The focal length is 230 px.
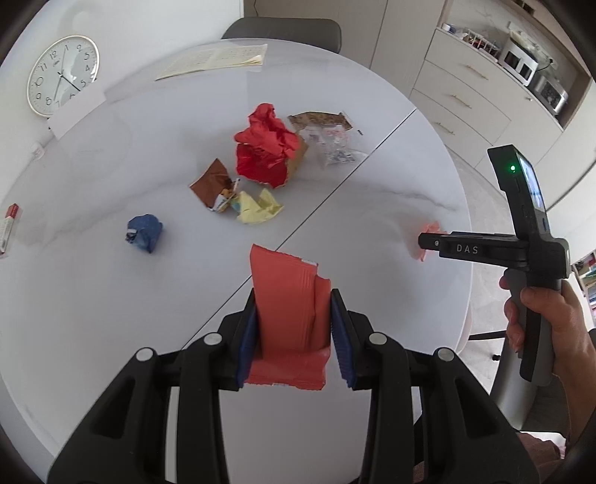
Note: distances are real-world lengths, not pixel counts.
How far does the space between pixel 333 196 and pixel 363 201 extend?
3.9 centimetres

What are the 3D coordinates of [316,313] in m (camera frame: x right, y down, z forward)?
(0.011, 0.034, 0.106)

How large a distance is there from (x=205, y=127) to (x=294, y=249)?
25.9 centimetres

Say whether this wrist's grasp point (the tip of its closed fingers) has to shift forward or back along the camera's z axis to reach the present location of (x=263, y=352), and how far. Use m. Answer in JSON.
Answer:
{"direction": "back", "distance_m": 0.029}

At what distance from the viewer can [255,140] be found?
0.20 meters

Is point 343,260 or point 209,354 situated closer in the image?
point 209,354

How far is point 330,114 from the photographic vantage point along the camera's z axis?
0.28m

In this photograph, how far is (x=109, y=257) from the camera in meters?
0.22

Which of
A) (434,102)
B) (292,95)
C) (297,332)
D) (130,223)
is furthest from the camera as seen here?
(434,102)

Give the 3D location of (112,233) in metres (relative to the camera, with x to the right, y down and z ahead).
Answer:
(-0.238, -0.012, 0.234)

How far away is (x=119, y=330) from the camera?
7.29 inches

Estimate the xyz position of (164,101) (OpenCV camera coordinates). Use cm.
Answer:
(-27.9, -30.4, 36.8)

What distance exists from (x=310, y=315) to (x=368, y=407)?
16.1cm

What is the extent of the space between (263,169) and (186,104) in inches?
11.08

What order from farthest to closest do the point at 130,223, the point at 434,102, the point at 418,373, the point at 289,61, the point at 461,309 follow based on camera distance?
1. the point at 434,102
2. the point at 289,61
3. the point at 461,309
4. the point at 130,223
5. the point at 418,373

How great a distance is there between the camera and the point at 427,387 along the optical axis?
0.06 metres

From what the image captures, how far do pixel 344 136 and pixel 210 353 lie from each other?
0.30 m

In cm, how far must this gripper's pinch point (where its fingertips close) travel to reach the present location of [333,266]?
11.4

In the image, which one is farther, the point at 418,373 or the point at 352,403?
the point at 352,403

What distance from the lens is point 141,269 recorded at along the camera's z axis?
0.715 feet

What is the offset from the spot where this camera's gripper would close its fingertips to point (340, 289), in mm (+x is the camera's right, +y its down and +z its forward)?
(47, 12, 96)

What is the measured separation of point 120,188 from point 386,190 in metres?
0.39

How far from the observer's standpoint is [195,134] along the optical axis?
31.5 cm

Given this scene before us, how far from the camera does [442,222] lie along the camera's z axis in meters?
0.27

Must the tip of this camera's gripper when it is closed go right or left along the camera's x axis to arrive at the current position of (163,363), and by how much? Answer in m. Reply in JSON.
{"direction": "left", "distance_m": 0.049}

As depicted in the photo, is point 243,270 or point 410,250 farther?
point 410,250

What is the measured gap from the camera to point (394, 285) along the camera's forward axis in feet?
0.76
